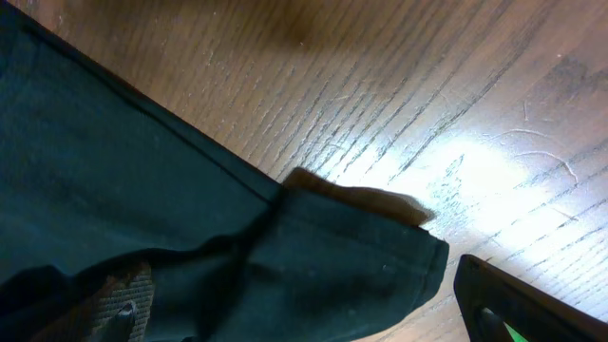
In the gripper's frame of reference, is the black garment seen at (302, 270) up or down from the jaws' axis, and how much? 46 mm down
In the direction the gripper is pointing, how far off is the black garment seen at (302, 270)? ~56 mm
